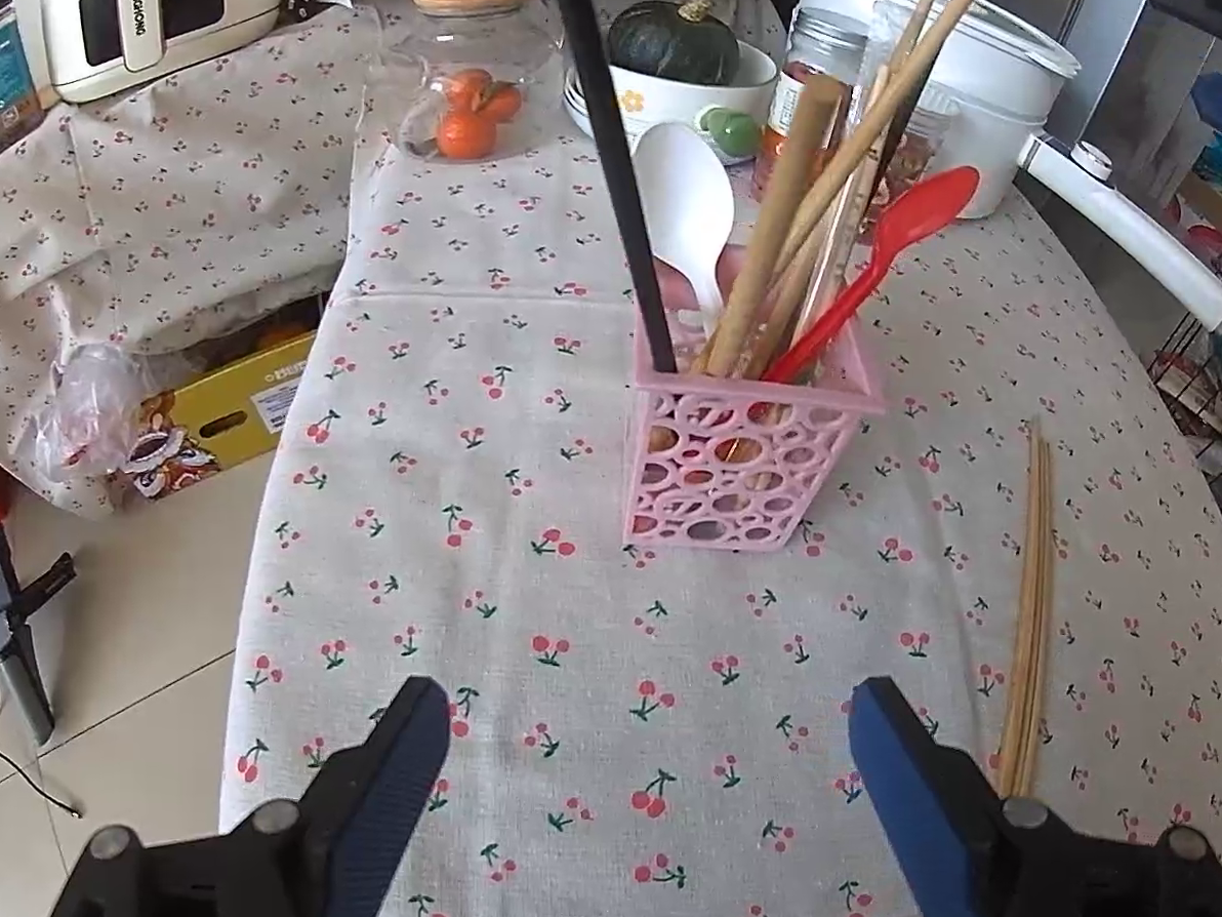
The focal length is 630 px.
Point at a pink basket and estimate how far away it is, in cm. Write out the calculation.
Location: (739, 464)
Edge pixels: (630, 434), (849, 439)
Apparent span = sqrt((849 - 630)^2 + (439 - 434)^2) = 219 px
Real span: about 7.1 cm
Depth = focal length * real span / apparent span = 630 * 7.1 / 219 = 20.4 cm
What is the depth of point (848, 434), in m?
0.19
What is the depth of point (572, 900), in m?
0.18
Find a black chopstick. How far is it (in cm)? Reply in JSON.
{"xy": [585, 61], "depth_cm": 7.6}
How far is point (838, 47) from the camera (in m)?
0.28
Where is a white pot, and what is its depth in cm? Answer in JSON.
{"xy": [1002, 70], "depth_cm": 28.9}
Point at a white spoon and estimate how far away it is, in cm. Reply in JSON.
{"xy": [683, 181], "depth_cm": 18.5}
